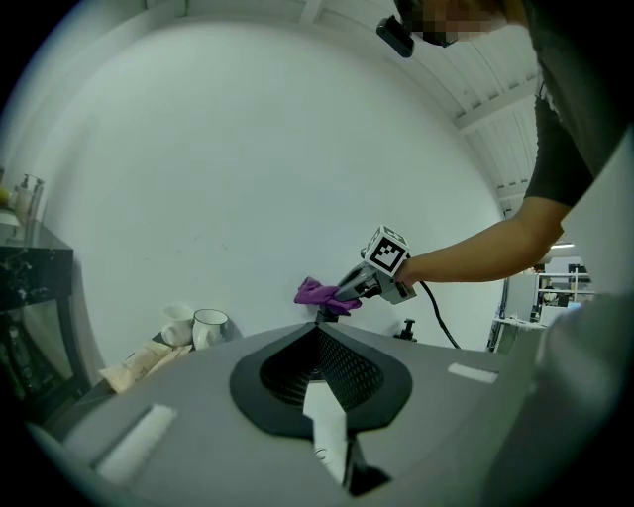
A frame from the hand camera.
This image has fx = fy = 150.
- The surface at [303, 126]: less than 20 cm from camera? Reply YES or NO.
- NO.
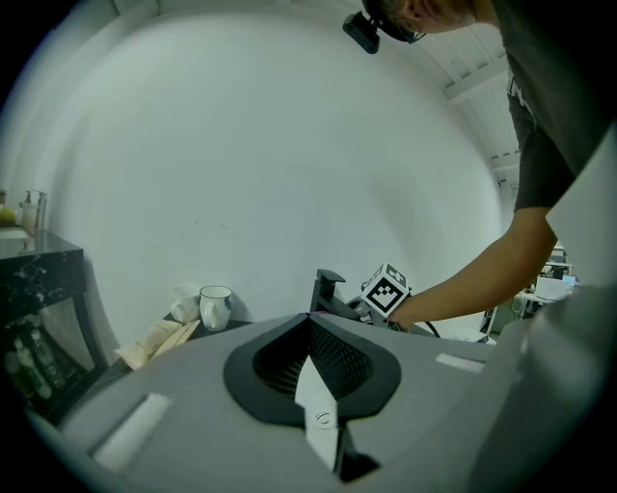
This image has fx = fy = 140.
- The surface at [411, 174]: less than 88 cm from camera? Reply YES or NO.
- YES.
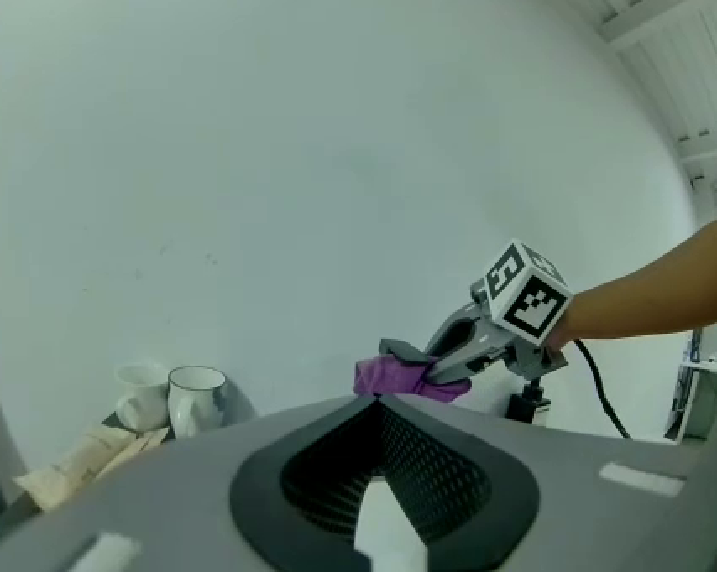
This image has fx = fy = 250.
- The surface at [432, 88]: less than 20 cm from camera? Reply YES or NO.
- NO.
